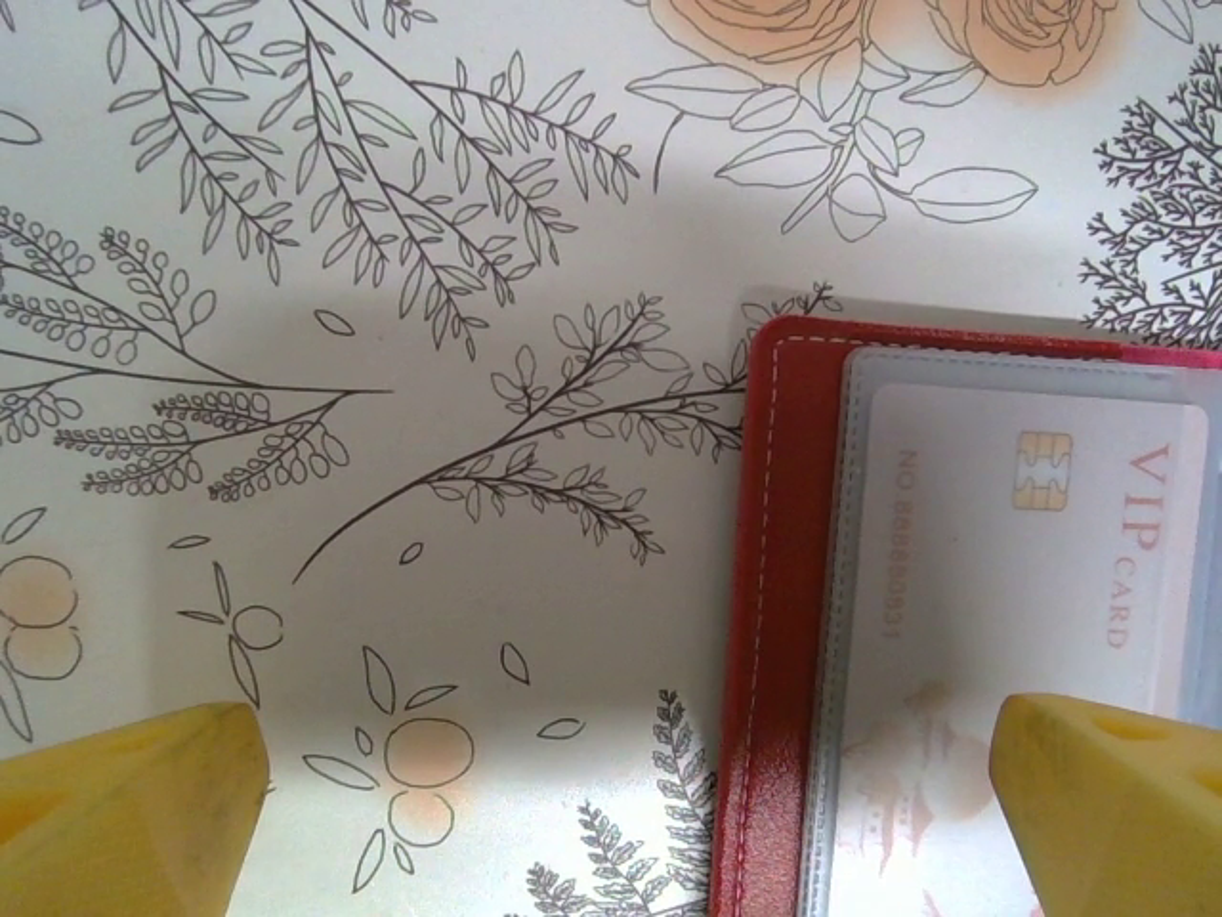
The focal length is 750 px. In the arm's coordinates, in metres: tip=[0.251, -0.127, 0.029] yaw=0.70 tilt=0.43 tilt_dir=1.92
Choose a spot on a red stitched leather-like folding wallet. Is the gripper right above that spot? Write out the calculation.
Red stitched leather-like folding wallet: at (779, 612)
Where the gripper would land: (612, 683)
Gap right in the picture ≈ 0.024 m
Gap up in the picture ≈ 0.011 m
Picture right, in the arm's axes = (cos(yaw), sin(yaw)) = (cos(0.70), sin(0.70)) = (0.765, 0.644)
Picture up, in the arm's axes = (-sin(yaw), cos(yaw)) = (-0.644, 0.765)
Move = gap right × picture right + gap up × picture up = 0.024 × (0.765, 0.644) + 0.011 × (-0.644, 0.765) = (0.011, 0.024) m
New position = tip + move = (0.251, -0.127) + (0.011, 0.024) = (0.262, -0.103) m
Distance to move = √(0.011² + 0.024²) = 0.026 m
Lined up (within 0.02 m)? 0.026 ≥ 0.02, so no
